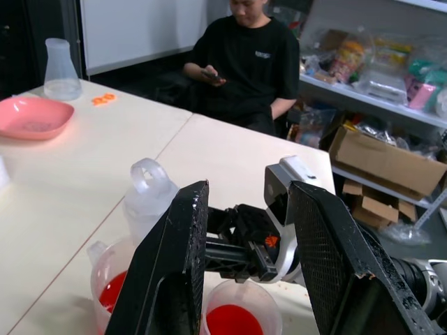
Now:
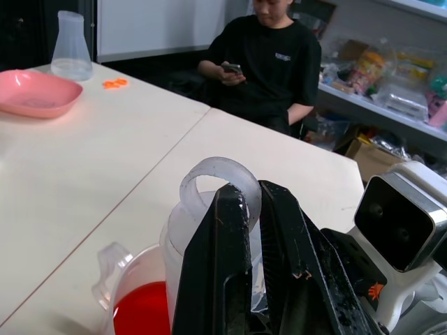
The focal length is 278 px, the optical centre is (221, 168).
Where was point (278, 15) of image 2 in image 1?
[255, 15]
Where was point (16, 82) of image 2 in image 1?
[15, 109]
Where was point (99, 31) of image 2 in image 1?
[85, 45]
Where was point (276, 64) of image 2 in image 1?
[257, 62]
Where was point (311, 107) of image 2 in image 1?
[294, 101]
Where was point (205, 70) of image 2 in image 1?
[190, 73]
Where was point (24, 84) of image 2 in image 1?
[21, 109]
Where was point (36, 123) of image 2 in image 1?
[36, 145]
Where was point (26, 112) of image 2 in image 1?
[27, 136]
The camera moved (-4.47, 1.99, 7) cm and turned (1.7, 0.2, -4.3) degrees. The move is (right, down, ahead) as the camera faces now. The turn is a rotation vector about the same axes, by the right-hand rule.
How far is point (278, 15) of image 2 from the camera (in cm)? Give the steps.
Same point in image 1: (255, 15)
Lens distortion: small
Without the rotation = (255, 15) rotated by (-1.7, -0.2, 4.3) degrees = (264, 29)
Disparity in x = 264 − 278 = -14 px
Pixels from centre = 264 − 221 = 43 px
Depth = (focal length × move right − pixels from centre × move ahead) / disparity = (278 × (-4.47) − 43 × 7) / (-14) = (-1242.66 − 301) / (-14) = -1543.66 / (-14) = 110.3 cm
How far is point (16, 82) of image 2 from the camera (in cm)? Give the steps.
Same point in image 1: (15, 109)
Lens distortion: small
Without the rotation = (15, 109) rotated by (-1.7, -0.2, 4.3) degrees = (20, 102)
Disparity in y = 102 − 82 = 20 px
Pixels from centre = 102 − 168 = -66 px
Depth = (focal length × move down − pixels from centre × move ahead) / disparity = (278 × 1.99 − (-66) × 7) / 20 = (553.22 − (-462)) / 20 = 1015.22 / 20 = 50.8 cm
